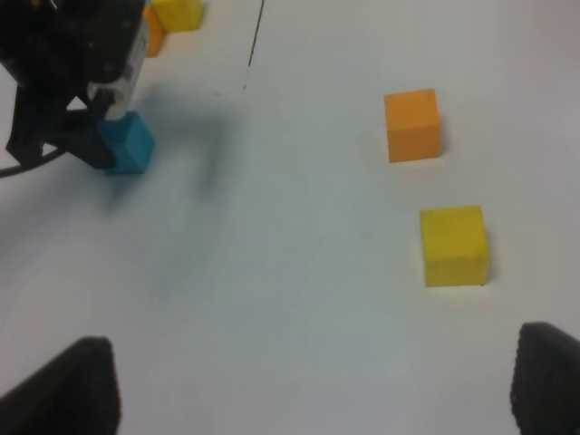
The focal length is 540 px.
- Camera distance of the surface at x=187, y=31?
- The surface at x=187, y=31 sits about 0.635 m away.
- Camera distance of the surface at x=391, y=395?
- The surface at x=391, y=395 sits about 0.344 m away.
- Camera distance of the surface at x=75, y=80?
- The surface at x=75, y=80 sits about 0.386 m away.
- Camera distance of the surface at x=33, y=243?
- The surface at x=33, y=243 sits about 0.486 m away.
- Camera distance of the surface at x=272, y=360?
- The surface at x=272, y=360 sits about 0.375 m away.
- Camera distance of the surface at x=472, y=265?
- The surface at x=472, y=265 sits about 0.359 m away.
